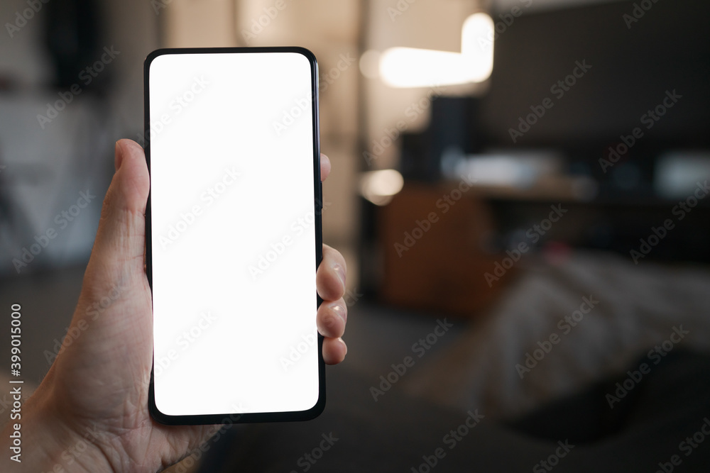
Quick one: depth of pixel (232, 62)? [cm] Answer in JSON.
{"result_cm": 25.1}
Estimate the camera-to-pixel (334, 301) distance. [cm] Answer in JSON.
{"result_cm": 25.7}
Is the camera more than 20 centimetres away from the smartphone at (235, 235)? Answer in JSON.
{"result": true}
